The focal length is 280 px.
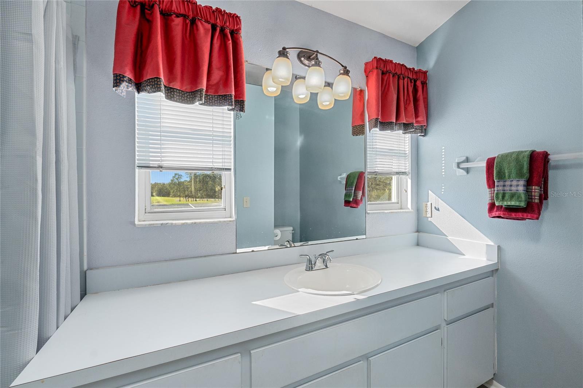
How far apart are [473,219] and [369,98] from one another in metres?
1.09

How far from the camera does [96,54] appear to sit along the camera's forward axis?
1.24 metres

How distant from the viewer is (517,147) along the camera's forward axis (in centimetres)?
164

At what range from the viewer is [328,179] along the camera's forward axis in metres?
1.85

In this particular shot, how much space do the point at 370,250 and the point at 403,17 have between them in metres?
1.68

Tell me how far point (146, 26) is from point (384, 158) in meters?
1.71

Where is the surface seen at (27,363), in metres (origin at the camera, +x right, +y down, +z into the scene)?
(-0.69, 0.45, 0.73)

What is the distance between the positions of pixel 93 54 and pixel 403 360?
2003 mm

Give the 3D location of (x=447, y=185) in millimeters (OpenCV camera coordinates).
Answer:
(1145, -65, 2027)

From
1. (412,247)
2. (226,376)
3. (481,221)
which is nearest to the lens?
(226,376)

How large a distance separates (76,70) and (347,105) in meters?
1.52

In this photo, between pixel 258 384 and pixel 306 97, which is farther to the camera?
pixel 306 97

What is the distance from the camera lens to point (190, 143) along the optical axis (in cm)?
145

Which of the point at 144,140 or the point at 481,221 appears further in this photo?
the point at 481,221

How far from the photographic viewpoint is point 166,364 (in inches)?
32.3

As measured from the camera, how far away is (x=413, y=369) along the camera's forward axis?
4.43ft

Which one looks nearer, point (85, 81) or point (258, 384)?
point (258, 384)

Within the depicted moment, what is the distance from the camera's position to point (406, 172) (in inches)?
88.1

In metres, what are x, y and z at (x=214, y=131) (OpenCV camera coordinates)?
(-0.42, -0.34, 1.50)

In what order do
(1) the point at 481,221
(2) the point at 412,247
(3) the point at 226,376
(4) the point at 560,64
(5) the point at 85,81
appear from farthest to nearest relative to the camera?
1. (2) the point at 412,247
2. (1) the point at 481,221
3. (4) the point at 560,64
4. (5) the point at 85,81
5. (3) the point at 226,376

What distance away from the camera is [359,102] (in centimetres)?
201

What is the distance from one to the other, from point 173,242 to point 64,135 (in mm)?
644

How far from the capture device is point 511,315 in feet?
5.51
